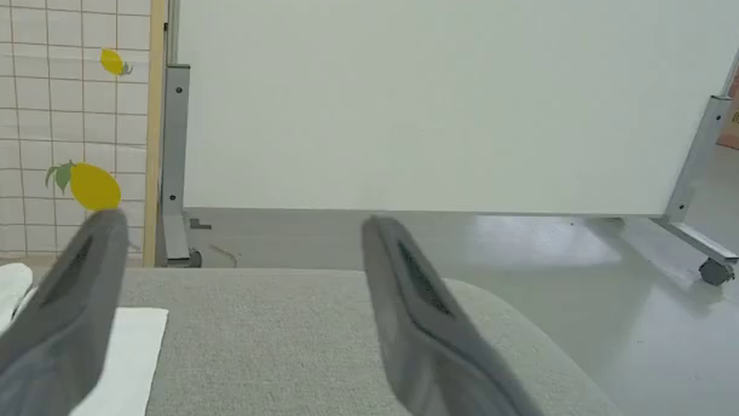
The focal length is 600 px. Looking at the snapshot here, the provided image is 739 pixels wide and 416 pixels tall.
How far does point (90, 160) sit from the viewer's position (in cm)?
87.2

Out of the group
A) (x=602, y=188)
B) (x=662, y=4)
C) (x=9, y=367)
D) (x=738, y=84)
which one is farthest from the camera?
(x=738, y=84)

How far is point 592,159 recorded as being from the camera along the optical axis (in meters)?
1.421

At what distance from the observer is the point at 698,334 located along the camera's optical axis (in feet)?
4.222

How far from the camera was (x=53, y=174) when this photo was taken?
863 mm

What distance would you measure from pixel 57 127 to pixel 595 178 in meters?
1.134

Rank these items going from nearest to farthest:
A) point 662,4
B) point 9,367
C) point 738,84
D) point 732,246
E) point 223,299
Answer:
1. point 9,367
2. point 223,299
3. point 662,4
4. point 732,246
5. point 738,84

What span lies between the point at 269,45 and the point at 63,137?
0.406m

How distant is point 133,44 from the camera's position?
0.816 meters

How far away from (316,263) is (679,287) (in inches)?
30.70

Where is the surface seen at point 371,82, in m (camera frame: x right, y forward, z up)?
(0.003, 1.162, 0.238)

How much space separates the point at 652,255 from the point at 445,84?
0.696m

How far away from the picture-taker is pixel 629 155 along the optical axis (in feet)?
4.751

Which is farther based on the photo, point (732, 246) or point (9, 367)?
point (732, 246)

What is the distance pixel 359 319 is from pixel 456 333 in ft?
1.276

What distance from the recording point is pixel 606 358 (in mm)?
1159

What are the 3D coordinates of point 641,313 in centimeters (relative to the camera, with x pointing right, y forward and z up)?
(51.1, 131.3, -20.2)

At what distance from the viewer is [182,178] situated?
1.101 m

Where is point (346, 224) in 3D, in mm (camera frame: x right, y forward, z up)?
(-55, 1390, -39)

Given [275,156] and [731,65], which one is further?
[731,65]

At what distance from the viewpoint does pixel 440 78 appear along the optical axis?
120.8 cm

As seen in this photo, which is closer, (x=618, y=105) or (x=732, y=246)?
(x=618, y=105)

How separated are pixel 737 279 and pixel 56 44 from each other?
1493mm
